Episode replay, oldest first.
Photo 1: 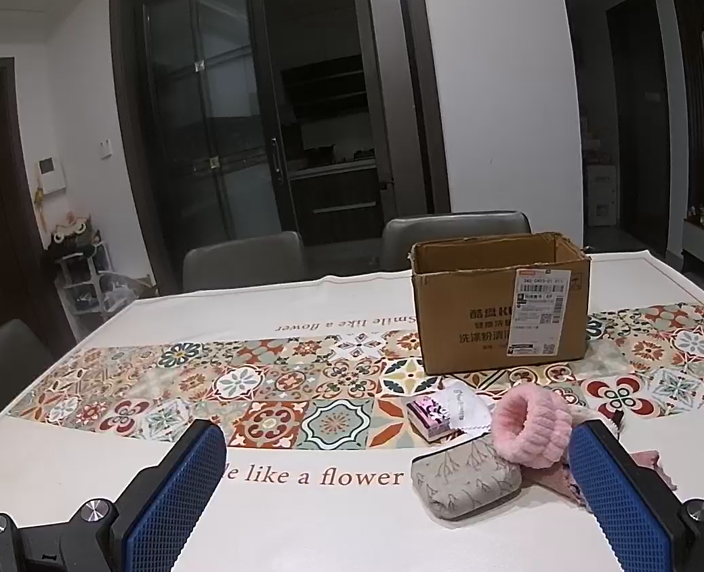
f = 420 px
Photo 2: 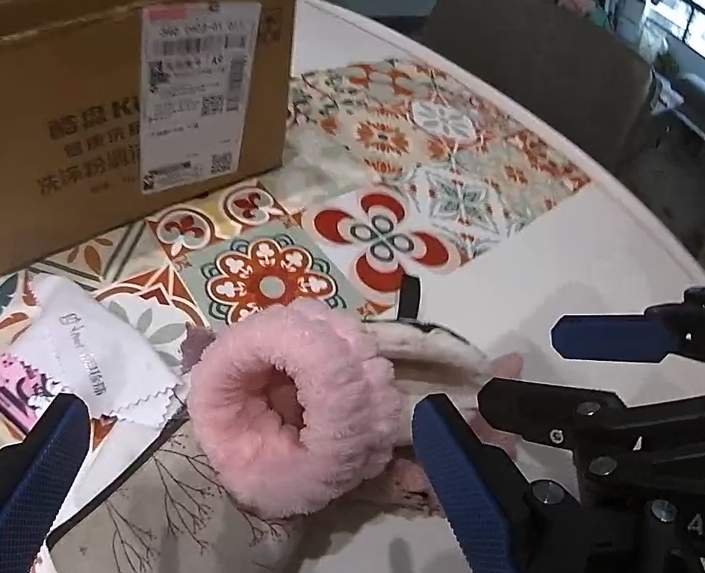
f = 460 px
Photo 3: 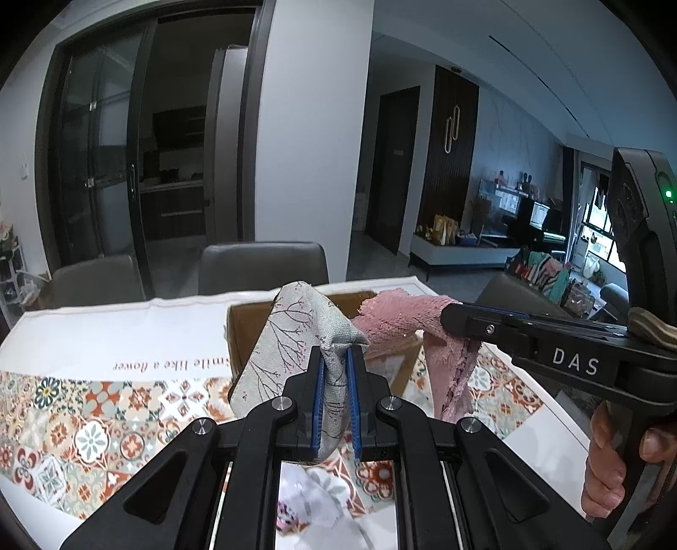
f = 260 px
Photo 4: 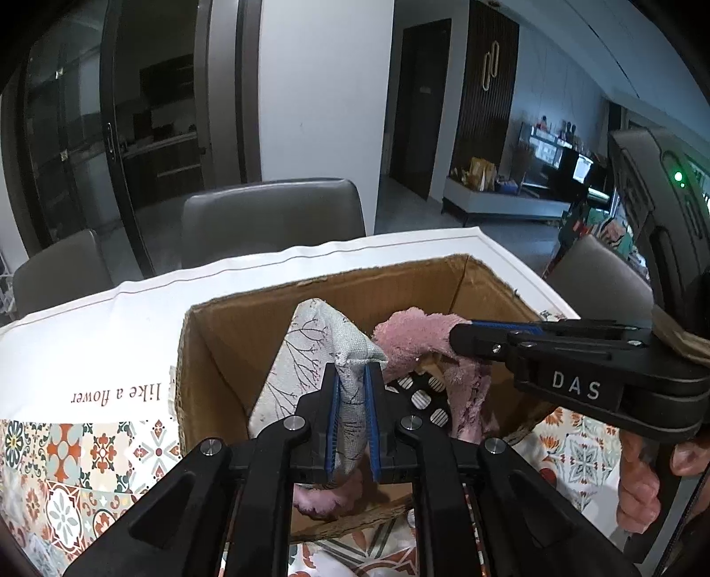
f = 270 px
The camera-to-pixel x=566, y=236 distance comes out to 1.03 m.
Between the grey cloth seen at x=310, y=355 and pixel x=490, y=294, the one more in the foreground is the grey cloth seen at x=310, y=355.
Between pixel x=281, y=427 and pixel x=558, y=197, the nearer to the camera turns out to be pixel x=281, y=427.
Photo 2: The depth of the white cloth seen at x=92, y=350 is 0.19 m.
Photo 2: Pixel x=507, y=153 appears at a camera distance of 0.44 m.
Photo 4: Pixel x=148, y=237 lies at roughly 1.93 m from the camera.
